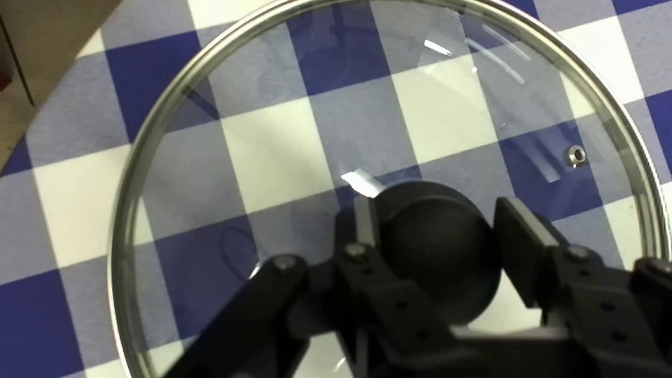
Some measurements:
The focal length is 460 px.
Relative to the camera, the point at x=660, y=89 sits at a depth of 8.8 inches.
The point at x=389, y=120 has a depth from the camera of 8.2 inches.
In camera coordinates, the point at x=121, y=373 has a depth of 7.8 inches.
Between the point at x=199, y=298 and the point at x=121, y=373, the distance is 1.7 inches.
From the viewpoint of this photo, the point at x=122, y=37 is 8.0 inches away.
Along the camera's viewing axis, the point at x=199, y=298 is 7.9 inches out.
